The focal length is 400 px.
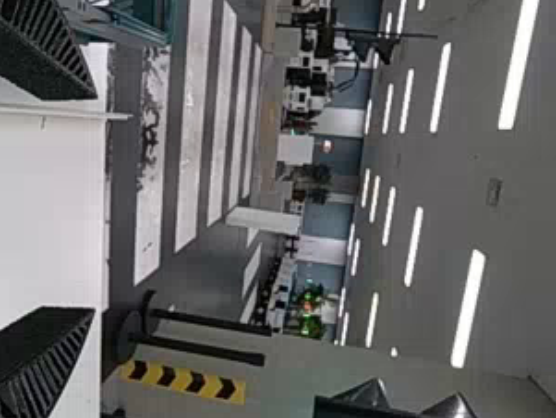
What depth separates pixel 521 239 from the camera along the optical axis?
330.8cm

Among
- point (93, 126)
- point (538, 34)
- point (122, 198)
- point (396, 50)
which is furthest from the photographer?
point (396, 50)

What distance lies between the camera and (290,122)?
1000.6 centimetres

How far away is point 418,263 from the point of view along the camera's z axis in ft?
20.164

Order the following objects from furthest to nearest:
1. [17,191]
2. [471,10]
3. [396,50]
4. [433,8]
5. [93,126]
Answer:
[396,50]
[433,8]
[471,10]
[93,126]
[17,191]

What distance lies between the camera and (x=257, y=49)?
5.696 m

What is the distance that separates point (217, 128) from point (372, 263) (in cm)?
682.9

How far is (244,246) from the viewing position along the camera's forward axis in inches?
265.75

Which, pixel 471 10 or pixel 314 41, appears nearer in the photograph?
pixel 471 10

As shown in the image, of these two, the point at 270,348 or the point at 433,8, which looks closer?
the point at 270,348

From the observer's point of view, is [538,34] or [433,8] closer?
[538,34]

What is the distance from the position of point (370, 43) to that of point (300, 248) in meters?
9.892

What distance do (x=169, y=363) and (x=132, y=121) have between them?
1.552 meters

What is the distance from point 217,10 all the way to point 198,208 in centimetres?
180.8

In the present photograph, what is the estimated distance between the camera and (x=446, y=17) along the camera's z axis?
6.276 meters

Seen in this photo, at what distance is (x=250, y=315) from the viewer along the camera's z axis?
8.629 m

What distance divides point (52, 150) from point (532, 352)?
3.399 metres

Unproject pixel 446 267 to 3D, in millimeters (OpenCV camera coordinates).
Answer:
(1962, 687, 4944)

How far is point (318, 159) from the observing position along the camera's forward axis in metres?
14.502

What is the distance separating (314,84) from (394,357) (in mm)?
7609

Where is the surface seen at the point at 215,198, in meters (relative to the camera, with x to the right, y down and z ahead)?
(-0.695, -0.111, 4.328)

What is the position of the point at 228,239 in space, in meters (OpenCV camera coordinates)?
(-0.675, 0.403, 5.282)

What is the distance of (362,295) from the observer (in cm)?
1052.7
